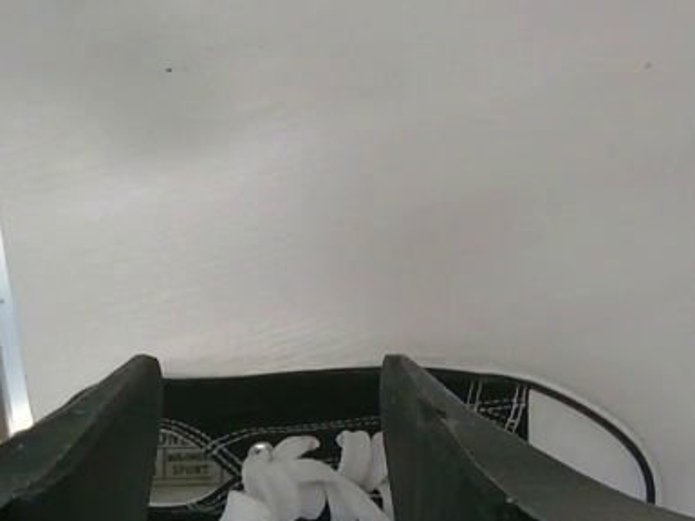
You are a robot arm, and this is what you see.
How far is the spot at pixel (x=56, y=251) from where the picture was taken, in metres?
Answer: 0.347 metres
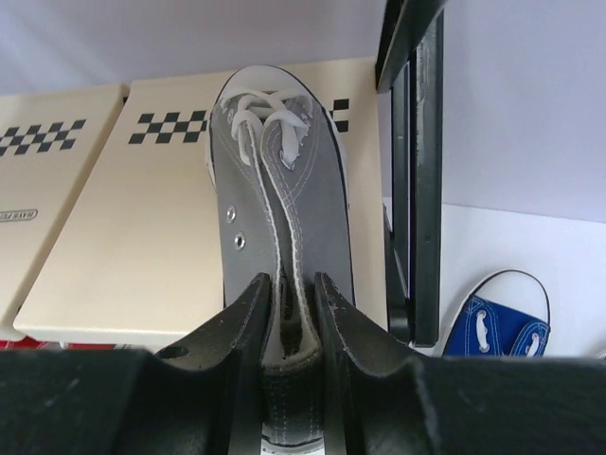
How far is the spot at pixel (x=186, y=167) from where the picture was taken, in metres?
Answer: 0.281 metres
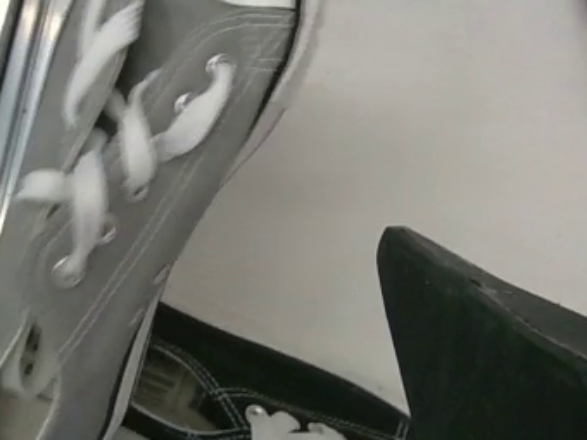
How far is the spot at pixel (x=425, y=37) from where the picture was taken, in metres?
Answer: 0.442 metres
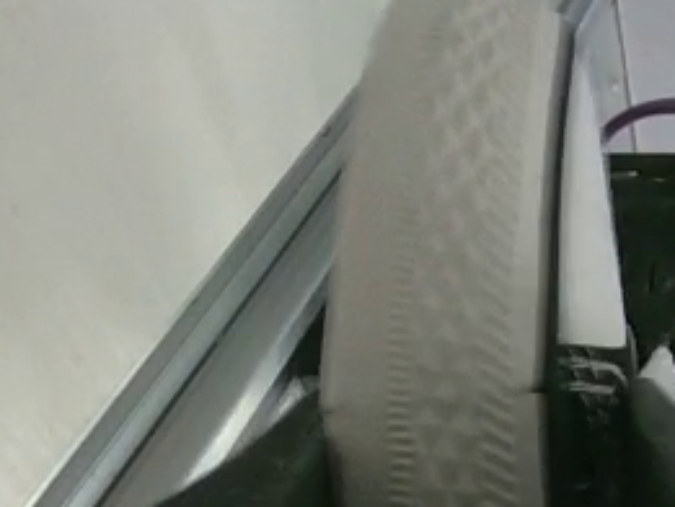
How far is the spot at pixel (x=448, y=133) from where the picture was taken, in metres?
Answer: 0.124 metres
